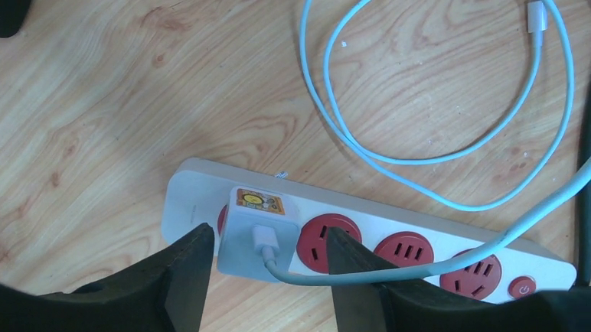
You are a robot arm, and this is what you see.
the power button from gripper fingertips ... 167 mm.
